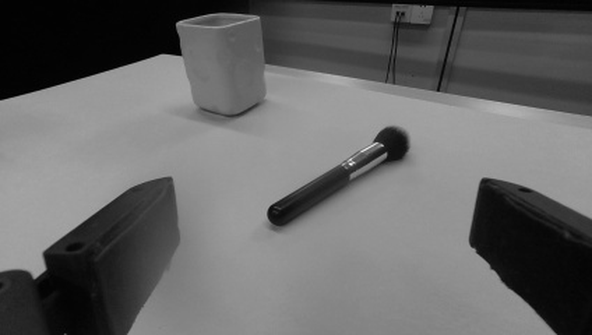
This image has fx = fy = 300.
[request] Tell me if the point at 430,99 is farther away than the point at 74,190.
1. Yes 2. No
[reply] 1
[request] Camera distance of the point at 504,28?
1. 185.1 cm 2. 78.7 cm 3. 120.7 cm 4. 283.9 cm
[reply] 3
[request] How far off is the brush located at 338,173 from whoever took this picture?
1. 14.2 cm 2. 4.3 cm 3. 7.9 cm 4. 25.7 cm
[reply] 4
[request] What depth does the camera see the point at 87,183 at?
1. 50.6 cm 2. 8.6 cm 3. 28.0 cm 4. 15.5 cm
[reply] 3
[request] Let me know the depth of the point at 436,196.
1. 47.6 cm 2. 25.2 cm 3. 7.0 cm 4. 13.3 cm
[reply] 2
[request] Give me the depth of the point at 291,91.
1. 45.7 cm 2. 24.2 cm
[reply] 1
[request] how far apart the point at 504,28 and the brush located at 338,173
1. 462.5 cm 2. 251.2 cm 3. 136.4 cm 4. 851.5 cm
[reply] 3
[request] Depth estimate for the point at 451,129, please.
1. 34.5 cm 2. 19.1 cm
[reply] 1
